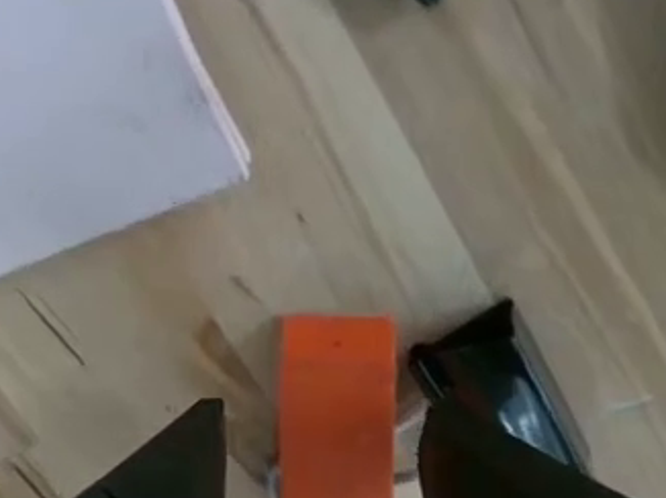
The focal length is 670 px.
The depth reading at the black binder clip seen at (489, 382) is 11.0 centimetres.
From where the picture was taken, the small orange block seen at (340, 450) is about 11.3 centimetres away.
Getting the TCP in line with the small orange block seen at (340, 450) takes 0.1 centimetres right and 0.6 centimetres down.
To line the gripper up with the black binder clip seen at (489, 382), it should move 2.6 centimetres right and 0.6 centimetres up.
